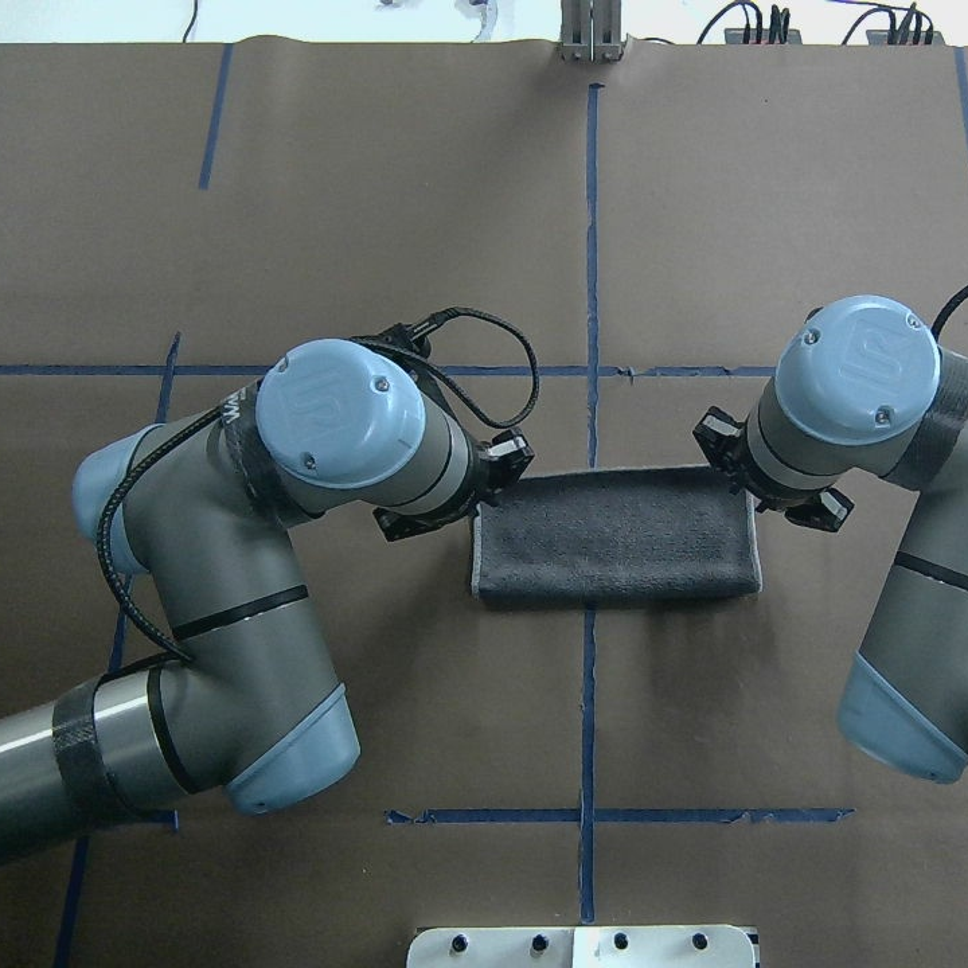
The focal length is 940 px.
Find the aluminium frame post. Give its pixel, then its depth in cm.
(590, 31), 99.2 cm
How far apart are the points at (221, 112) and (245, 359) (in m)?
0.300
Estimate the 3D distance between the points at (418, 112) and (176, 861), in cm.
75.6
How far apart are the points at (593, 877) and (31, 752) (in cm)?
41.9
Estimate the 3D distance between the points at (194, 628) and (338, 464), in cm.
12.5
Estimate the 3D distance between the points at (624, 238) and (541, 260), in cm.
8.7
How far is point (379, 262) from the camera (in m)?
0.936
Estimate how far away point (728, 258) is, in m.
0.940
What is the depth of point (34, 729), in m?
0.487
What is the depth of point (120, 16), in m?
1.194
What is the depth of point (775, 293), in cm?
93.0
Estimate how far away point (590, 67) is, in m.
1.021
